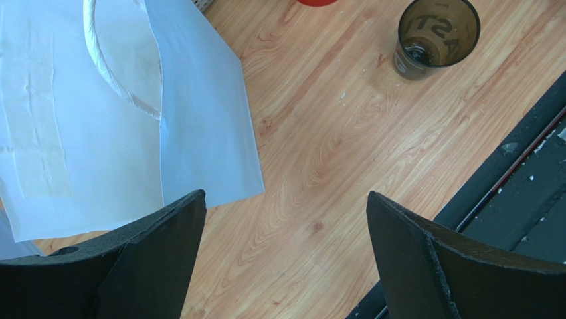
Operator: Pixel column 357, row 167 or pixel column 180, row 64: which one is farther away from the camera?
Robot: pixel column 357, row 167
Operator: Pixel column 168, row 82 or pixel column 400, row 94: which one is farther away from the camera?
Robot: pixel column 400, row 94
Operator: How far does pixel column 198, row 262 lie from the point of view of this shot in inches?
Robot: 18
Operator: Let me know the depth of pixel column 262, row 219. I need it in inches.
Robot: 17
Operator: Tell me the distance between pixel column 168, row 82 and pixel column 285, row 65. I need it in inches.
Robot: 11
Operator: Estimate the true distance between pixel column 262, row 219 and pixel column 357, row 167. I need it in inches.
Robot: 6
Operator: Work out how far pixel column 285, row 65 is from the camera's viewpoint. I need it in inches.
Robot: 17
